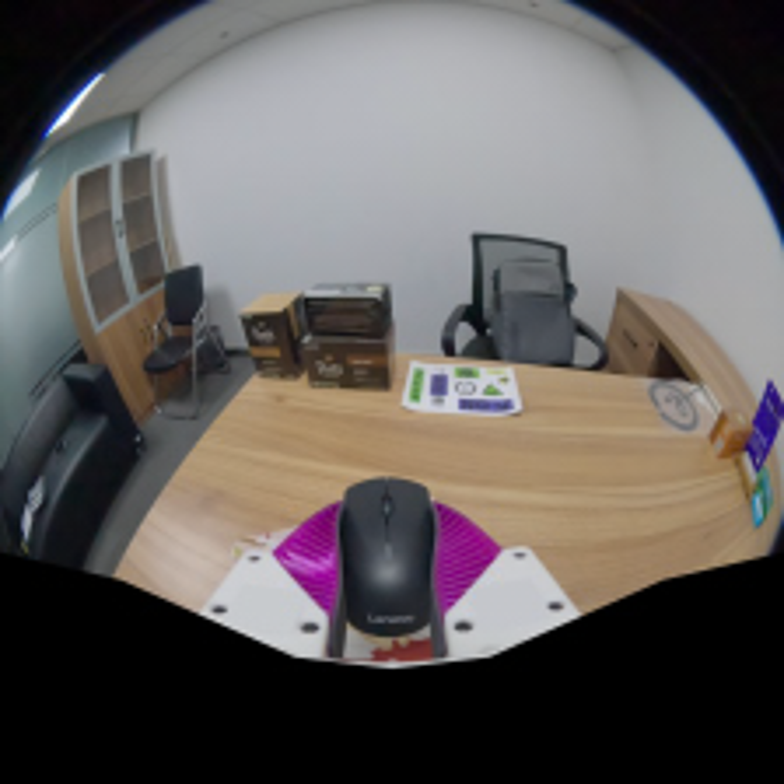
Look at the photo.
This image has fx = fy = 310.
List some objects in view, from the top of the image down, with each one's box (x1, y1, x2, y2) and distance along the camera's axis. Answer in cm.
black office chair: [441, 234, 609, 371], 102.3 cm
black office chair: [144, 266, 231, 420], 155.0 cm
low wooden cabinet: [606, 290, 686, 378], 93.5 cm
brown cardboard box: [242, 294, 304, 378], 51.4 cm
brown cardboard box: [301, 326, 396, 388], 51.5 cm
white printed paper sheet: [402, 360, 522, 416], 53.9 cm

